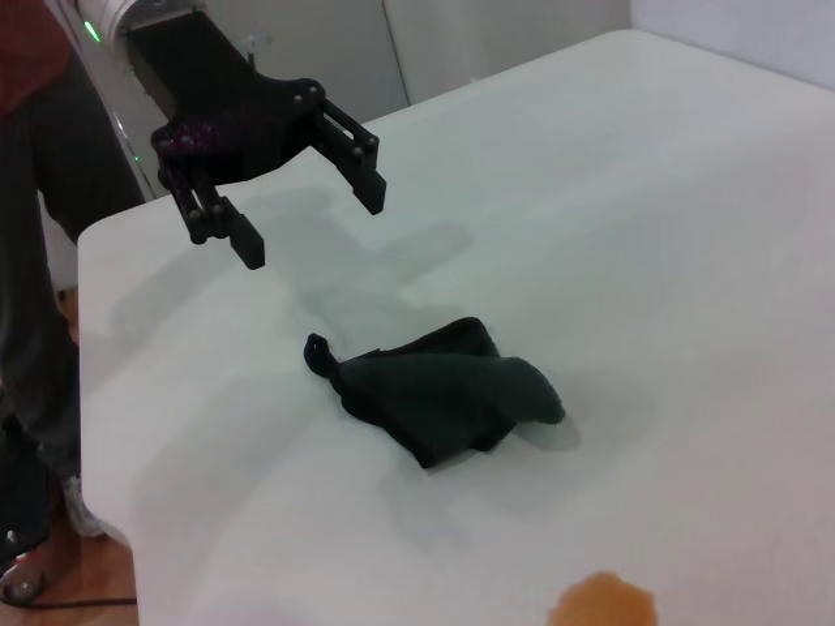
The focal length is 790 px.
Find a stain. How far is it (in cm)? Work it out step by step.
Position in the image: (602, 600)
Opposite edges: (560, 599), (652, 599)
Size in pixels = 652 - 560 = 92 px
Actual size: about 3.5 cm
Depth = focal length * actual size / size in pixels = 790 * 3.5 / 92 = 30.1 cm
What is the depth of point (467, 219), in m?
0.57
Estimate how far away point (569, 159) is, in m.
0.61
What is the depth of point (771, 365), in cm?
39.1
